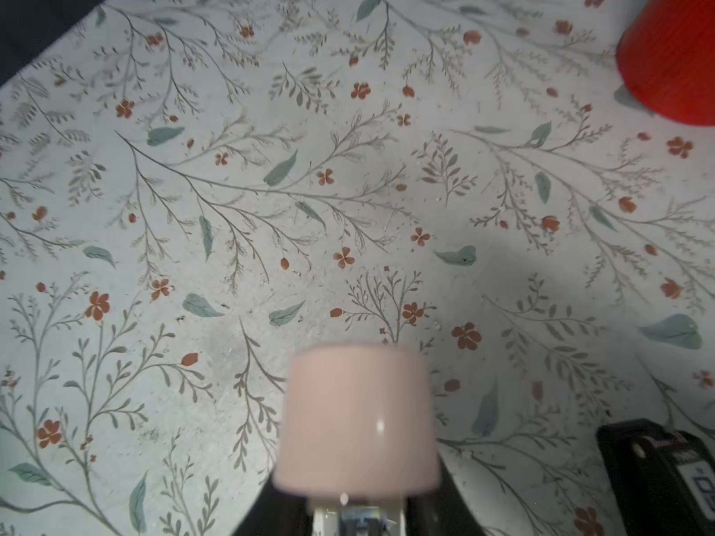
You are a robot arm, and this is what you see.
If I'm looking through this camera, how far away is the stapler at (x=671, y=483)?
134 mm
I need to know which is nearer the camera, pixel (x=709, y=370) or pixel (x=154, y=160).
pixel (x=709, y=370)
Estimate depth: pixel (x=519, y=228).
203 mm
Using depth, how far is pixel (x=154, y=160) from the stapler at (x=671, y=483)?
369 mm
From the camera, how far is pixel (x=654, y=363)?
175 mm
what depth is pixel (x=447, y=355) at
187 mm
What's the depth to pixel (x=625, y=349)?
178 mm
what depth is pixel (x=616, y=332) at
181 mm
